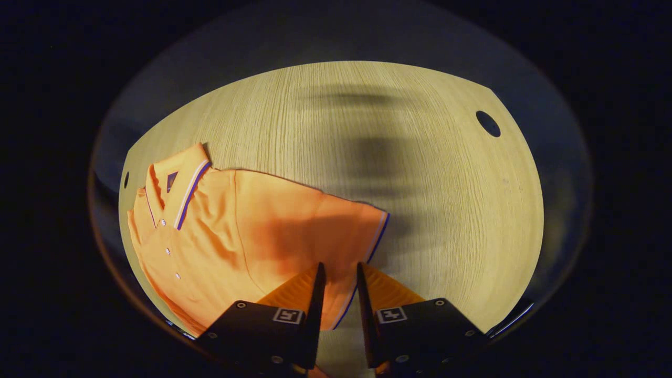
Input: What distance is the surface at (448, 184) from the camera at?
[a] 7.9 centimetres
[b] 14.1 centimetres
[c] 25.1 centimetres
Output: b
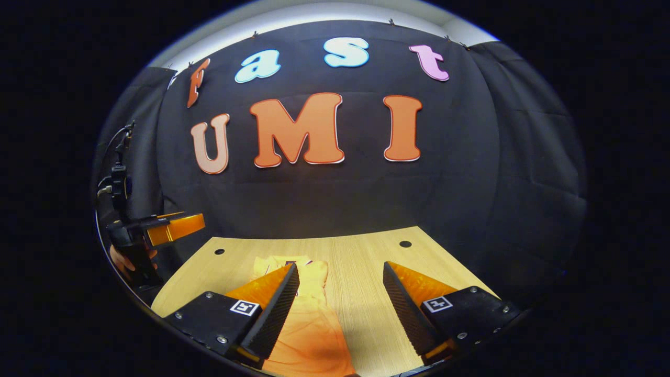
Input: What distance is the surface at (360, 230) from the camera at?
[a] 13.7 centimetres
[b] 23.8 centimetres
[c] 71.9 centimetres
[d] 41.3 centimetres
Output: c
